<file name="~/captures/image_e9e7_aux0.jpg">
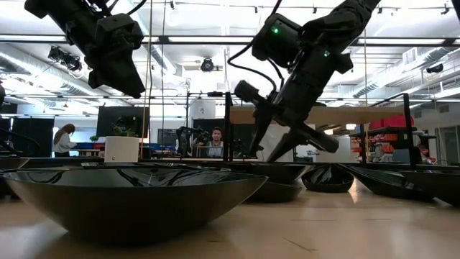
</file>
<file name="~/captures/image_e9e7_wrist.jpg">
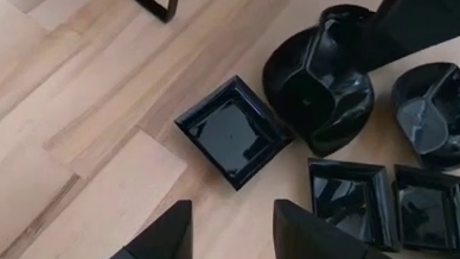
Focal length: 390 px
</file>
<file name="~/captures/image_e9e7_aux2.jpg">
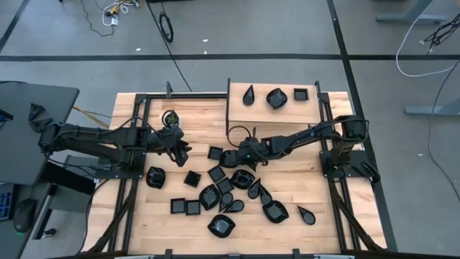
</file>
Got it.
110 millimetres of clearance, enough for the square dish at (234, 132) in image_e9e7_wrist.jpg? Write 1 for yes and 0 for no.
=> 1
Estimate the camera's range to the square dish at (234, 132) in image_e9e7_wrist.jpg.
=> 271 millimetres from the camera.
